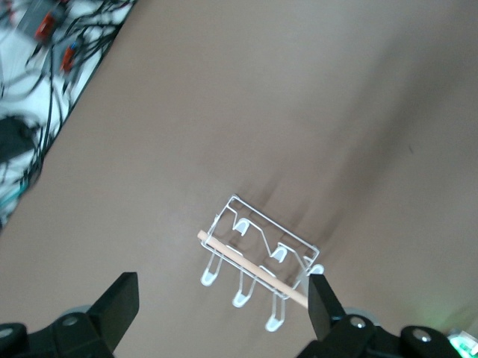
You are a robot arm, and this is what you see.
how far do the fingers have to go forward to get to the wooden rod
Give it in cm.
30.5 centimetres
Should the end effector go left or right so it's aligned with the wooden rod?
left
